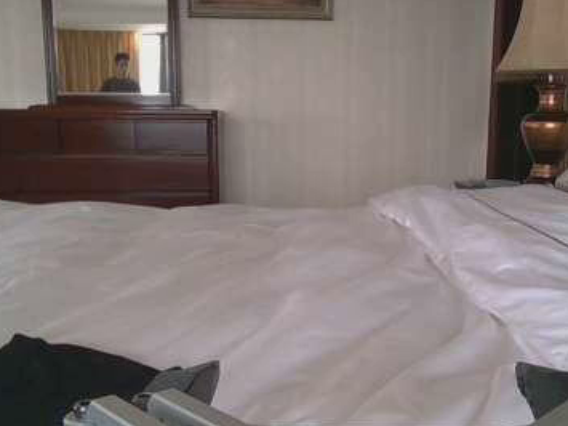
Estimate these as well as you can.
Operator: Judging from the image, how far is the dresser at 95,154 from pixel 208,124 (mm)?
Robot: They're about 571 millimeters apart.
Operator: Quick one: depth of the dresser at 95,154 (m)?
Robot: Around 3.163 meters.
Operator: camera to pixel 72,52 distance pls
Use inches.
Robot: Somewhere near 138.3 inches.
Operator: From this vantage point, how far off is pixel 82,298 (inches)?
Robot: Depth: 32.6 inches.
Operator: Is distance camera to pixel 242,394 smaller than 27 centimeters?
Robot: No.
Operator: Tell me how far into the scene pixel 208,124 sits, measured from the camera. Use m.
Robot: Pixel 208,124 sits about 3.165 meters away.
